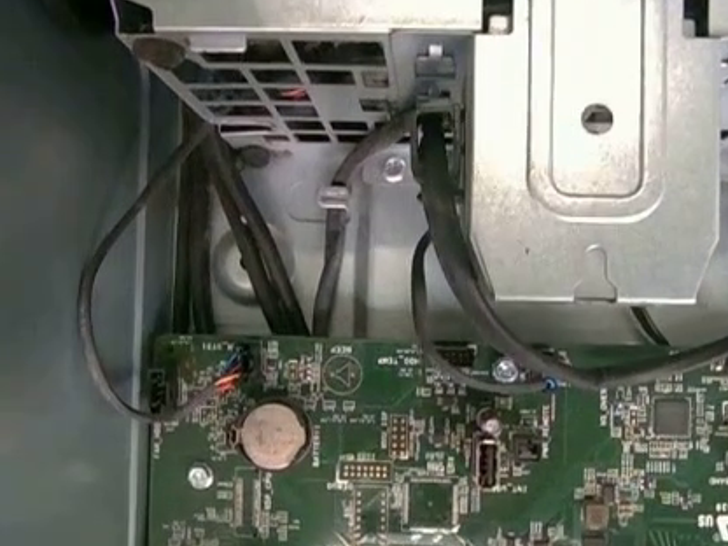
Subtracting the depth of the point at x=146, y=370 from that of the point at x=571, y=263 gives -8.4 centimetres.
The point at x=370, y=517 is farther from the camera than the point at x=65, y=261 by 3.5 centimetres.
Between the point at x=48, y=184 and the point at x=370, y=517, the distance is 13.0 centimetres.
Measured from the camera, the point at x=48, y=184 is 16.9 centimetres away.
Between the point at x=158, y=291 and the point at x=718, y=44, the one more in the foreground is the point at x=718, y=44.
